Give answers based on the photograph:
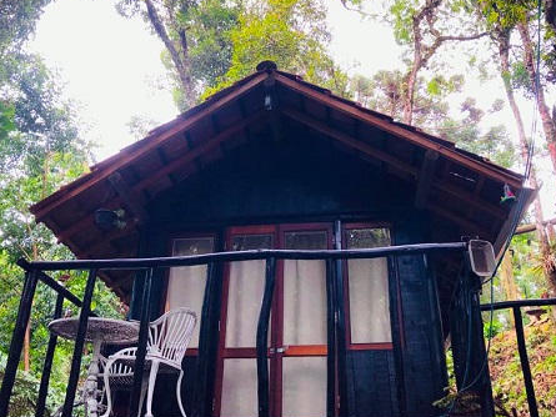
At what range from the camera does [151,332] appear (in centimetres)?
515

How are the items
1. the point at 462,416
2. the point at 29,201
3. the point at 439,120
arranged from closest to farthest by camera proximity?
1. the point at 462,416
2. the point at 29,201
3. the point at 439,120

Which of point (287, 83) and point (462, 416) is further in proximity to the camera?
point (287, 83)

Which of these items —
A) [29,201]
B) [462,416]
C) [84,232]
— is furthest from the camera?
[29,201]

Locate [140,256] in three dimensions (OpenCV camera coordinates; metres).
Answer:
(-1.61, 0.56, 6.26)

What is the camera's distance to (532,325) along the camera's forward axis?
1653 centimetres

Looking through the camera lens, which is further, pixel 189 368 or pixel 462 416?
pixel 189 368

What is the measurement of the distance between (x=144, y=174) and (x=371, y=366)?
331 centimetres

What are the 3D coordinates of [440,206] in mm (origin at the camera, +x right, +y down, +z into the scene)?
(1817, -24, 5970)

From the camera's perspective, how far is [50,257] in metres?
15.5

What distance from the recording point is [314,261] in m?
5.87

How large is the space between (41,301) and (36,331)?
1.01 m

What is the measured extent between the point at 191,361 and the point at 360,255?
275cm

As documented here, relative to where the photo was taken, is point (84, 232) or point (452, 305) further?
point (84, 232)

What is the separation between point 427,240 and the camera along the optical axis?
19.5ft

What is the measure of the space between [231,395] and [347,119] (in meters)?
3.21

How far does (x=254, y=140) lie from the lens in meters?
6.74

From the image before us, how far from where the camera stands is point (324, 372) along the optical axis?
547 centimetres

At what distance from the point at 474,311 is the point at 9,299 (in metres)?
14.9

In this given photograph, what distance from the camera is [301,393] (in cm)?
540

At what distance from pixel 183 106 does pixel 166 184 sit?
15.5 meters

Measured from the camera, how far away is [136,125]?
80.9 feet

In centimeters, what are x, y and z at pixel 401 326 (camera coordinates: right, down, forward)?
(125, 119, 544)
